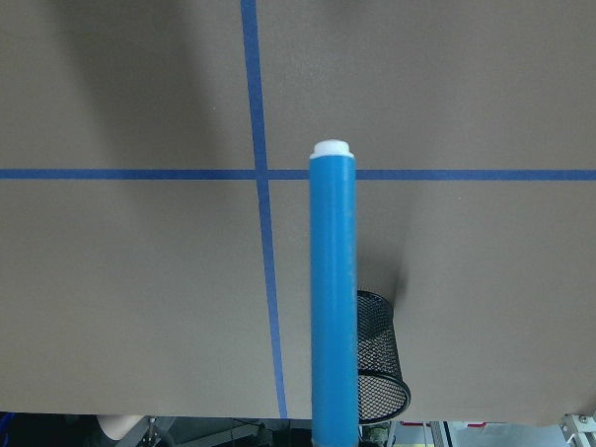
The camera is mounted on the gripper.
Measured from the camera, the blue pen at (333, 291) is 5 in away.
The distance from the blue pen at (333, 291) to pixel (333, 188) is 1 in.
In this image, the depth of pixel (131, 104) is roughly 13 in.
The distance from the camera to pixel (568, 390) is 22 in.
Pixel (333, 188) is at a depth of 5 in.
